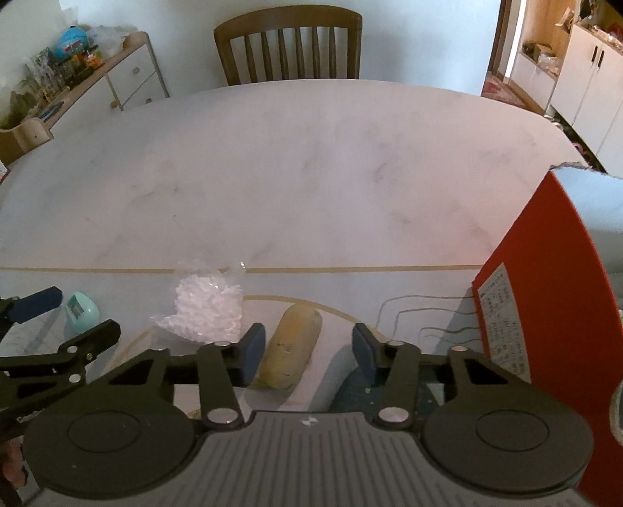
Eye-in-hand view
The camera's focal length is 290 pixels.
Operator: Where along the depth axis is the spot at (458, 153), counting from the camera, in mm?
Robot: 251 mm.
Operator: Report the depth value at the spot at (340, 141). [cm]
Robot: 26.5 cm.
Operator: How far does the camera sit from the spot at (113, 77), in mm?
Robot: 592 mm.
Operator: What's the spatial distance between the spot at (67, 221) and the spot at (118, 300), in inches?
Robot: 6.4 in.
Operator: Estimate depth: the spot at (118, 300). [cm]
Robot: 19.2 cm.
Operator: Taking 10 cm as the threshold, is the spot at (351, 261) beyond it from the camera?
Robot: Yes.
